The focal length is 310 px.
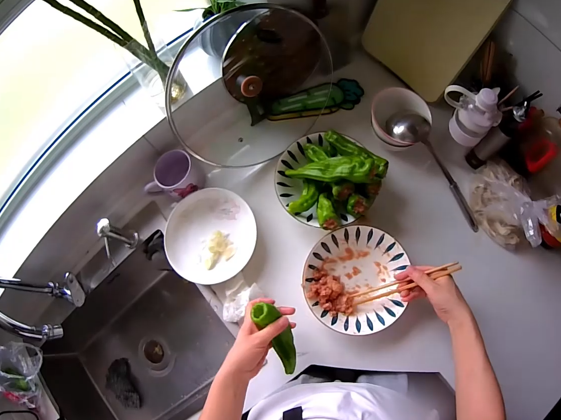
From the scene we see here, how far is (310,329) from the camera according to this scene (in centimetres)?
57.5

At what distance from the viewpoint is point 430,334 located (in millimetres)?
539

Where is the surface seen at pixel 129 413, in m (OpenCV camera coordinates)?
(-0.498, 0.630, 0.741)

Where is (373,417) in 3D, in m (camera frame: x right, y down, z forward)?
(0.130, 0.300, 0.360)

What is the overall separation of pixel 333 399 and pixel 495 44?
2.475 feet

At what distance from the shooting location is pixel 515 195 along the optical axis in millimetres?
495

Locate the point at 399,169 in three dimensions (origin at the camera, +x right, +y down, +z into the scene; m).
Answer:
(0.265, -0.094, 0.659)

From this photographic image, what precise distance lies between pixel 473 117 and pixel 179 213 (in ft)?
2.040

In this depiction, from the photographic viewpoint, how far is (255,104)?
2.151 ft

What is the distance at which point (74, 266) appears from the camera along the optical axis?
26.12 inches

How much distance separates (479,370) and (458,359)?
4.6 centimetres

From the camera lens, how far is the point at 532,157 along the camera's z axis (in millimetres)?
498

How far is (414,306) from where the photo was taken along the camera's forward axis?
549mm

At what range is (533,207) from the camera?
1.407 ft

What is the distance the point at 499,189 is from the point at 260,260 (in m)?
0.523

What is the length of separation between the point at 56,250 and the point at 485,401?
923 mm

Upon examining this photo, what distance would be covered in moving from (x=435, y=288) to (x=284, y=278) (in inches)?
11.78

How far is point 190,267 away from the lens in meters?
0.623
